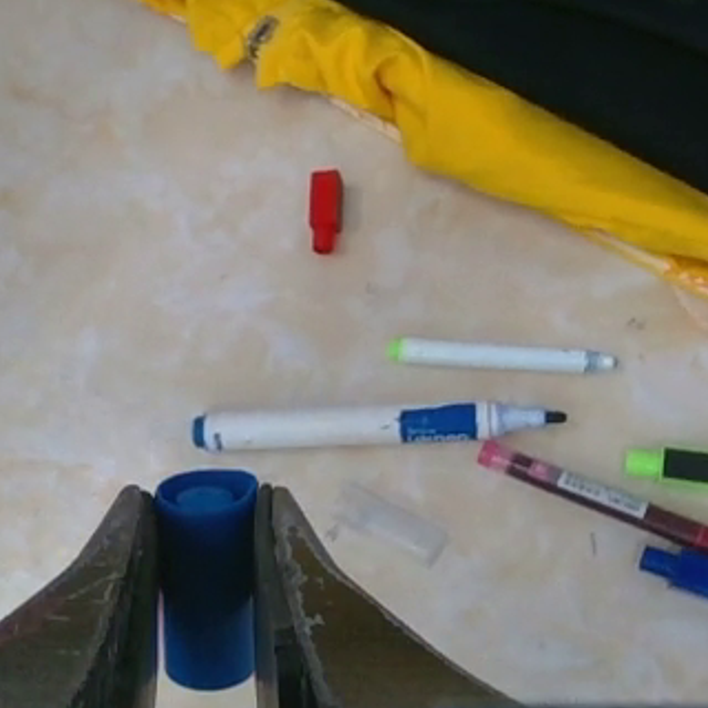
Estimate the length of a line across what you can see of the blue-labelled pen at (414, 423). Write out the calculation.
True span ≈ 14.0 cm
Edge pixels: (191, 434), (564, 417)
Span in the image = sqrt((564 - 191)^2 + (434 - 417)^2) = 373 px
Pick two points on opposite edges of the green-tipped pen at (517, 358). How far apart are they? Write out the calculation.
True span ≈ 8.2 cm
Edge pixels: (388, 349), (615, 365)
Span in the image = sqrt((615 - 388)^2 + (365 - 349)^2) = 228 px
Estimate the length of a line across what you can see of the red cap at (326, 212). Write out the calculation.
True span ≈ 3.5 cm
Edge pixels: (326, 169), (326, 253)
Span in the image = 253 - 169 = 84 px
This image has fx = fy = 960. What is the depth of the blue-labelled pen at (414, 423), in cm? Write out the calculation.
Distance = focal length * true span / span in the image = 960 * 14.0 / 373 = 36.0 cm
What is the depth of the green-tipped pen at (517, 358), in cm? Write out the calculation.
Distance = focal length * true span / span in the image = 960 * 8.2 / 228 = 34.5 cm
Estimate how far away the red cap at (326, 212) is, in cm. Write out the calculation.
Distance = focal length * true span / span in the image = 960 * 3.5 / 84 = 40.0 cm
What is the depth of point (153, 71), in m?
0.455
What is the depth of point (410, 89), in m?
0.369
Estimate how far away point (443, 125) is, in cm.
36.2
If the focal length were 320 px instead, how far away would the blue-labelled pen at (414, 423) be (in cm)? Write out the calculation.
Distance = focal length * true span / span in the image = 320 * 14.0 / 373 = 12.0 cm
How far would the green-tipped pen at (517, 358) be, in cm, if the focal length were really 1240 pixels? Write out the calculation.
Distance = focal length * true span / span in the image = 1240 * 8.2 / 228 = 44.6 cm
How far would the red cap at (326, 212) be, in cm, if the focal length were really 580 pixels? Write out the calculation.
Distance = focal length * true span / span in the image = 580 * 3.5 / 84 = 24.2 cm
